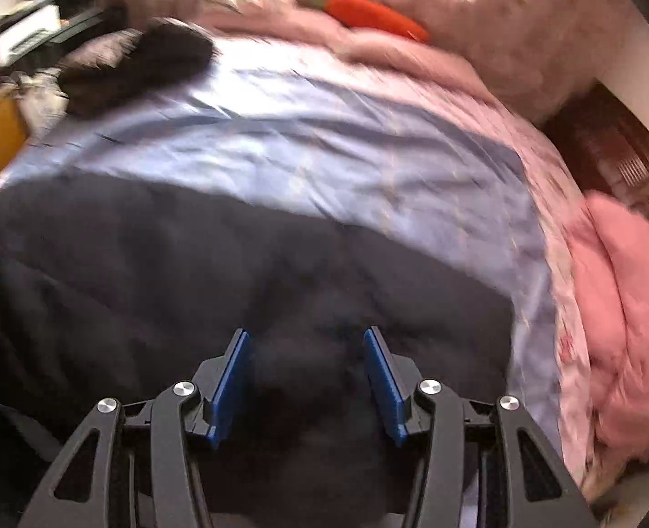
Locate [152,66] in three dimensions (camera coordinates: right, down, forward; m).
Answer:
(-0.416, -0.493, 0.455)

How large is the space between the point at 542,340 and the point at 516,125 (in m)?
1.067

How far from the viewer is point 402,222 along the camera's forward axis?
0.469 metres

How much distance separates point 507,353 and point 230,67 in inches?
37.58

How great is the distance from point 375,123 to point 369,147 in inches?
4.31

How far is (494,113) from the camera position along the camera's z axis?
0.921 metres

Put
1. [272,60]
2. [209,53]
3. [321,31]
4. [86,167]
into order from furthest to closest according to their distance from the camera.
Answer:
1. [321,31]
2. [272,60]
3. [209,53]
4. [86,167]

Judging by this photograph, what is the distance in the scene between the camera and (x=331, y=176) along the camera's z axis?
485mm

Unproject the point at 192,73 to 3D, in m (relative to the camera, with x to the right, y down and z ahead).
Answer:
(-0.339, -0.504, 0.542)

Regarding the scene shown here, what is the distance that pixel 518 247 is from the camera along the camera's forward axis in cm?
52.2

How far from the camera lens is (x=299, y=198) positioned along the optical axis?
1.455 feet

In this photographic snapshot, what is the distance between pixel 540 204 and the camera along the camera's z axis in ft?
2.114

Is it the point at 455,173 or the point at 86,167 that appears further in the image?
the point at 455,173

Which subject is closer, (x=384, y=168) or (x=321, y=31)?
(x=384, y=168)

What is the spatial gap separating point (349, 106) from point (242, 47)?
505 mm

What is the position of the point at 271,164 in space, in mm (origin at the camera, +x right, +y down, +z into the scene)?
(-93, -177, 465)

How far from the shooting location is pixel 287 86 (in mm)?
615

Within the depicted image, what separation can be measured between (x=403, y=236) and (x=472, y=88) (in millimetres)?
1014

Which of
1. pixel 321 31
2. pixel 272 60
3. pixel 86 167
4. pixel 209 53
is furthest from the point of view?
pixel 321 31

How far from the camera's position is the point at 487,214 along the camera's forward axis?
54.9 centimetres

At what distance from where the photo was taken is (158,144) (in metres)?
0.435

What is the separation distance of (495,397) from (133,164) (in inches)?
28.67

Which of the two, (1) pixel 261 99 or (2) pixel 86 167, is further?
(1) pixel 261 99
